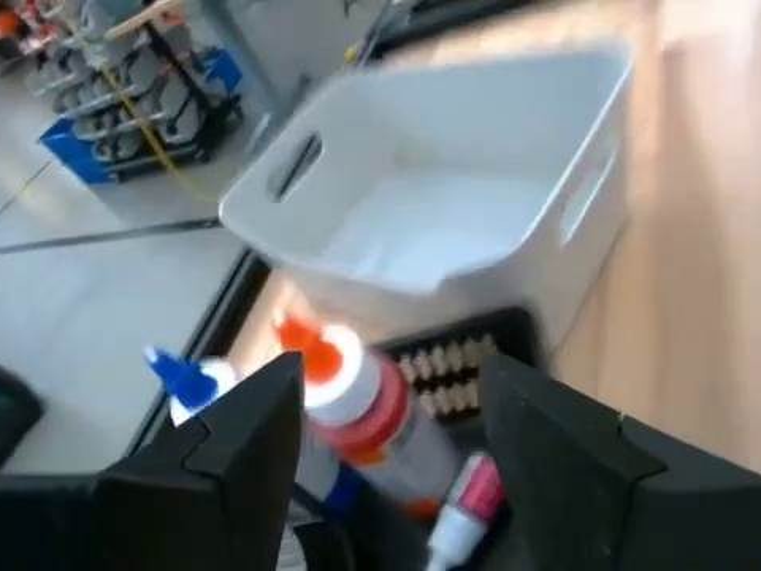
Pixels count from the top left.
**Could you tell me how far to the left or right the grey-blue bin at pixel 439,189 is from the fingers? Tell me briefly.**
2.0 inches right, more or less.

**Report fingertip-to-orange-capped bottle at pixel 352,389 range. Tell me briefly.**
Roughly 1.8 inches.

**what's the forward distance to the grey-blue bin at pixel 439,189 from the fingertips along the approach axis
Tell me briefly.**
Around 9.9 inches to go.

